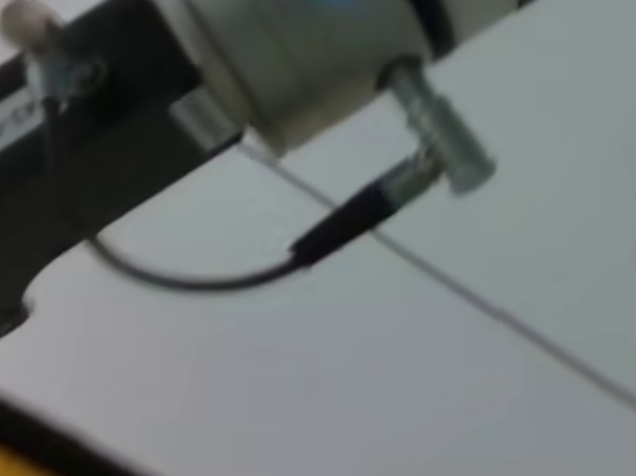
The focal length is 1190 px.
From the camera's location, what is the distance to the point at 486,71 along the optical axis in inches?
27.31

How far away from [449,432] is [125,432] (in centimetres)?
15.2

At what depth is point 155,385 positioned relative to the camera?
57.9cm

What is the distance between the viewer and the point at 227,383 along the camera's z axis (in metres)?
0.577

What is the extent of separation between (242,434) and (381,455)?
0.216 feet

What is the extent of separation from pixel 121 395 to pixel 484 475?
0.177 metres

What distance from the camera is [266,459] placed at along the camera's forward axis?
552 mm

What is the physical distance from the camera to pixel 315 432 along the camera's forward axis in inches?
22.01

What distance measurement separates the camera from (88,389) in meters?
0.579

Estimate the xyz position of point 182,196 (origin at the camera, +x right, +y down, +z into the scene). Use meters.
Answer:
(-0.074, -0.023, 0.648)

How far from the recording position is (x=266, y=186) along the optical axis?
64.9cm

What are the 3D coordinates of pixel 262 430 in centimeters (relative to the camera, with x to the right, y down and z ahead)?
(-2.6, 9.1, 56.1)

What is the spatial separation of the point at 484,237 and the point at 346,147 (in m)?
0.098

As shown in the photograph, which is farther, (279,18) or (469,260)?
(469,260)

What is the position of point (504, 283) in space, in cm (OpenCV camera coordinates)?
(9.5, 2.3, 60.2)

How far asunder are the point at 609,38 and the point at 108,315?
0.336 m

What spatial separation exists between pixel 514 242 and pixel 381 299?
7.7cm

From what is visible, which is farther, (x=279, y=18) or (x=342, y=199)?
(x=342, y=199)

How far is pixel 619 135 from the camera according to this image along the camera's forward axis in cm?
65.6

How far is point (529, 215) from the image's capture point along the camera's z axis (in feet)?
2.055
